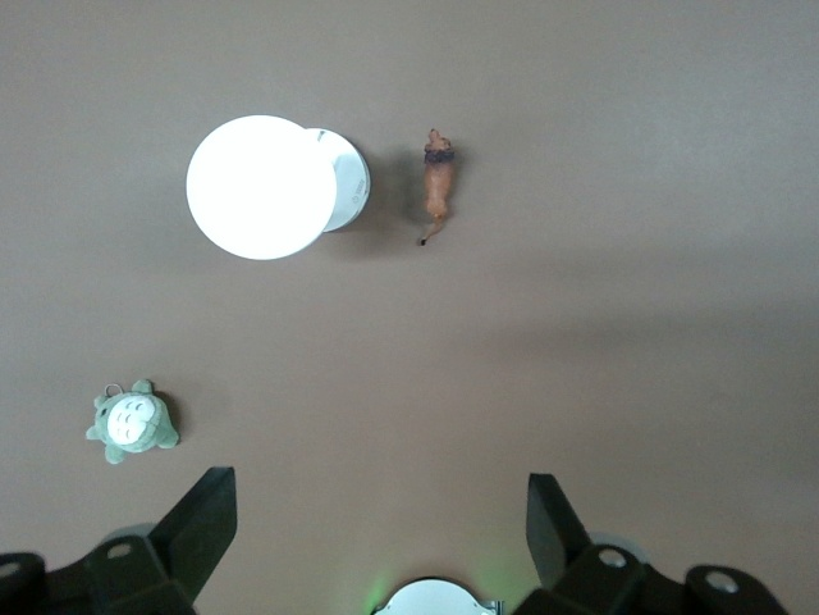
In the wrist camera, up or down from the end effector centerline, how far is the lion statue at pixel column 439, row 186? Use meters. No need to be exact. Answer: up 0.17 meters
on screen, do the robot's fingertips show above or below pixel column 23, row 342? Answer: below
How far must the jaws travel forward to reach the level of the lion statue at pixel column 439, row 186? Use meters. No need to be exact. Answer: 0.40 meters
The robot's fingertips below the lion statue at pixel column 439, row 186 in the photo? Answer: yes
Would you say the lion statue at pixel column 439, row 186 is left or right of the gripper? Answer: right
